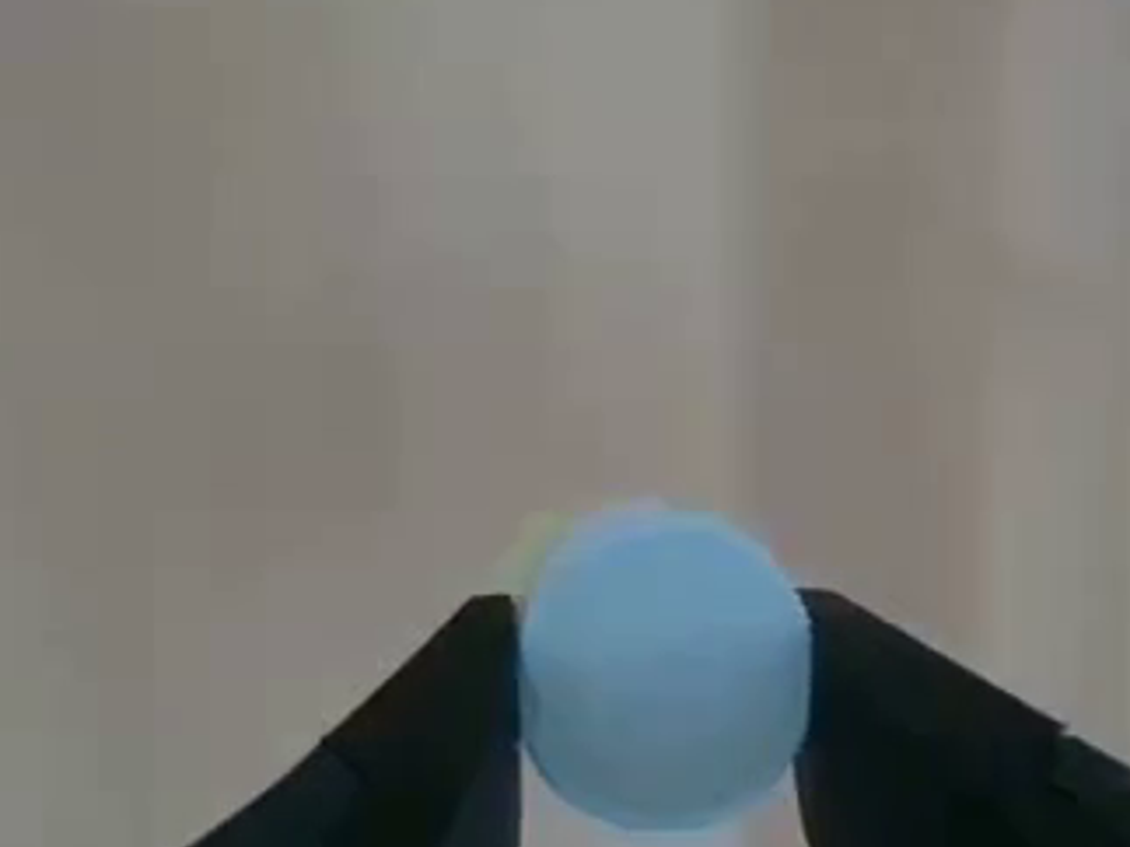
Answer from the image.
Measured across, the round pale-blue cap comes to 24mm.
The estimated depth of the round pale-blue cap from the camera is 91mm.
